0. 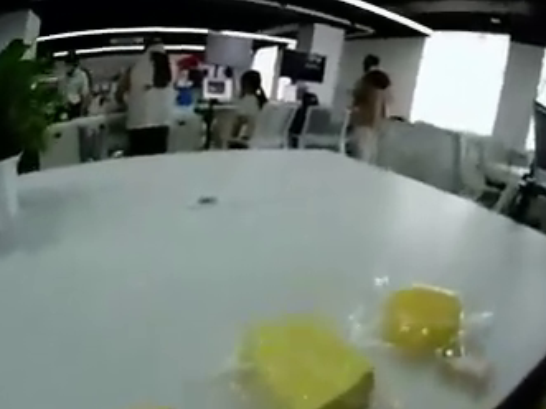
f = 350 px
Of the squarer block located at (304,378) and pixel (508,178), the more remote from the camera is pixel (508,178).
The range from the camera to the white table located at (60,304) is 33 centimetres.
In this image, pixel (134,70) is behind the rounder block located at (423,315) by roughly 221 centimetres.
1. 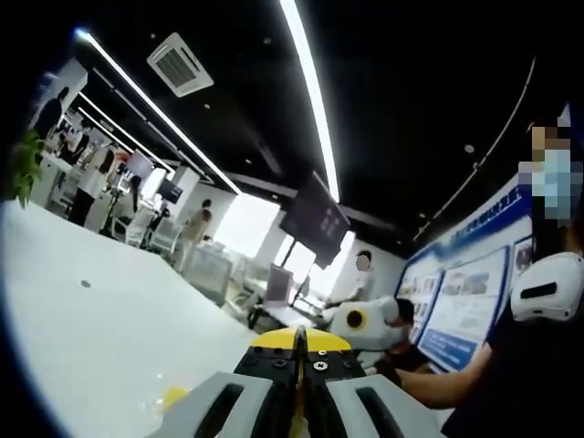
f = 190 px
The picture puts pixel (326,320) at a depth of 198 centimetres.
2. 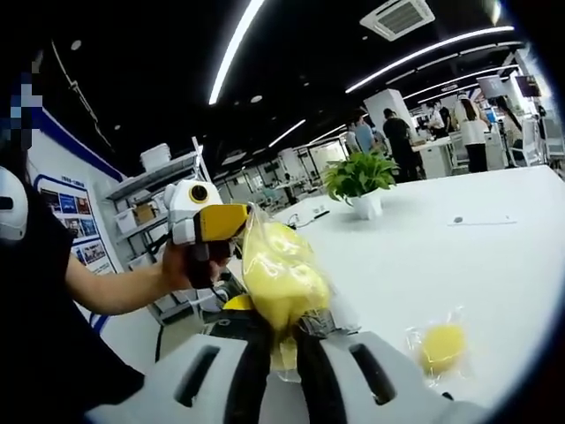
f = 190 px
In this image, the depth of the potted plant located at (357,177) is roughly 76 centimetres.
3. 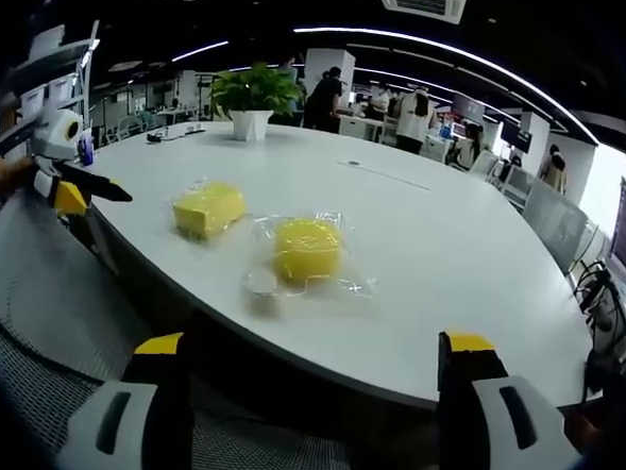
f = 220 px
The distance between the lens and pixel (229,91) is 67 centimetres.
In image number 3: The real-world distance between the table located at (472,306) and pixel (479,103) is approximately 360 centimetres.
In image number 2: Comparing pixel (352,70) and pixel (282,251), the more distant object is pixel (352,70).
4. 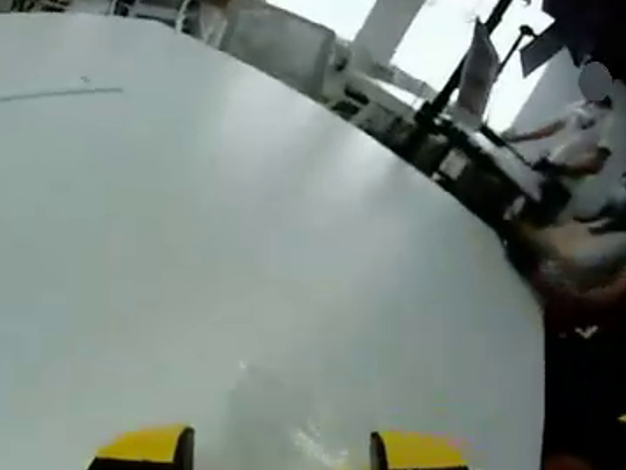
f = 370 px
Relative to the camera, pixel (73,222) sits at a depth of 19 centimetres.
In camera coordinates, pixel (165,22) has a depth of 251 centimetres.
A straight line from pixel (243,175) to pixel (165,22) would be 297 centimetres long.
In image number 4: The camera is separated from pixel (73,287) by 16 centimetres.
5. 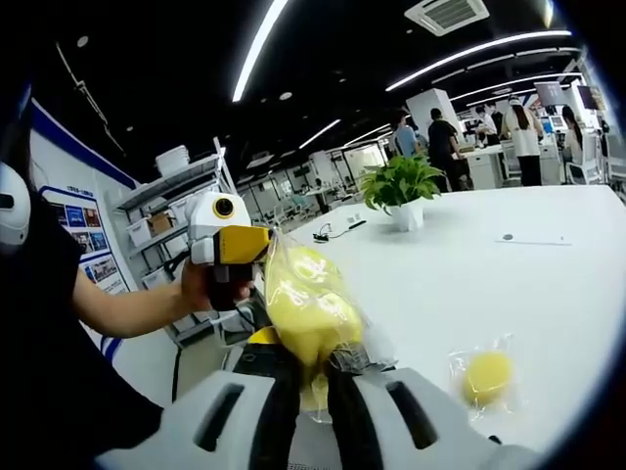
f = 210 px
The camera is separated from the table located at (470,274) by 41 centimetres.
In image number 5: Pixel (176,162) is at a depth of 182 centimetres.
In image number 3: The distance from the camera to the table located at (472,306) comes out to 22 centimetres.
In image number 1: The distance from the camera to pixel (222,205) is 556 centimetres.
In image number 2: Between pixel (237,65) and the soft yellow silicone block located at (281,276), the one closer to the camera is the soft yellow silicone block located at (281,276).
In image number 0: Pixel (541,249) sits 57 centimetres from the camera.
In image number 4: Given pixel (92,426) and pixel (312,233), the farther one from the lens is pixel (312,233).
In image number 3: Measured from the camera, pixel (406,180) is 60 centimetres away.
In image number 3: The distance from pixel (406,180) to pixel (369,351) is 55 centimetres.
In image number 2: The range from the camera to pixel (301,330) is 7 centimetres.
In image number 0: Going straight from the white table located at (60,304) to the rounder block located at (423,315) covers 39 centimetres.
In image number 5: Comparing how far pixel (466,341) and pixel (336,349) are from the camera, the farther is pixel (466,341).
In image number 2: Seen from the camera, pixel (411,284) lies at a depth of 34 centimetres.
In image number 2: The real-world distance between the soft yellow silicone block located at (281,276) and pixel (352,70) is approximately 439 centimetres.
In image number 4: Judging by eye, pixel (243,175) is 34 centimetres from the camera.
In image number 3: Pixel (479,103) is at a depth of 218 centimetres.
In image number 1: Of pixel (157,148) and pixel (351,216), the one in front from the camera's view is pixel (351,216).
